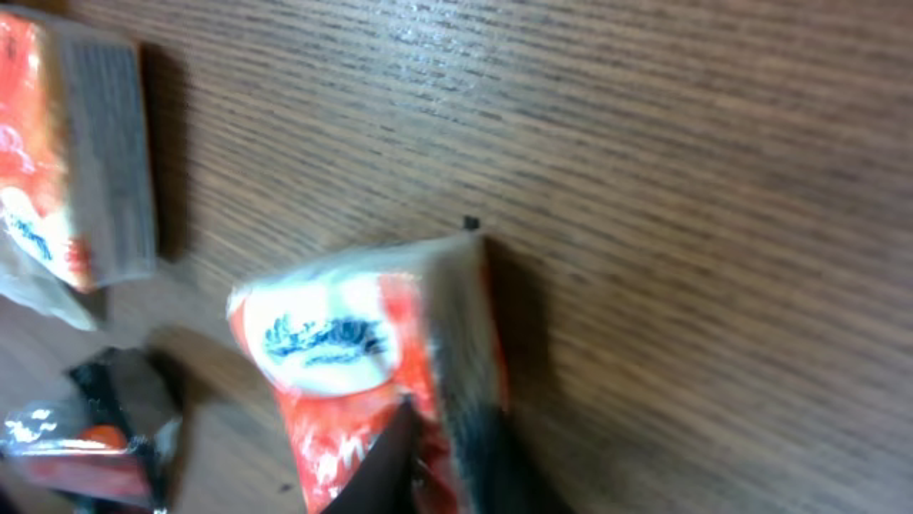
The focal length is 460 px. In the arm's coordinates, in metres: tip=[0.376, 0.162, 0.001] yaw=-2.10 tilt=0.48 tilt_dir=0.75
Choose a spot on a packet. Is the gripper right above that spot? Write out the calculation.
Packet: pixel (363, 329)
Where the gripper would land: (451, 425)
Offset right in the picture ≈ -0.012 m
Offset up in the picture ≈ 0.023 m
Picture right, in the arm's axes = (cos(yaw), sin(yaw)) = (cos(-2.10), sin(-2.10)) = (-0.505, -0.863)
Picture up, in the arm's axes = (-sin(yaw), cos(yaw)) = (0.863, -0.505)
Move = offset right · picture right + offset up · picture up = -0.012 · (-0.505, -0.863) + 0.023 · (0.863, -0.505) = (0.026, -0.001) m
Goal = tip + move = (0.376, 0.162) + (0.026, -0.001) = (0.402, 0.161) m
Distance to move = √(0.026² + (-0.001)²) = 0.026 m
Lined up (within 0.02 m)? 0.026 ≥ 0.02, so no
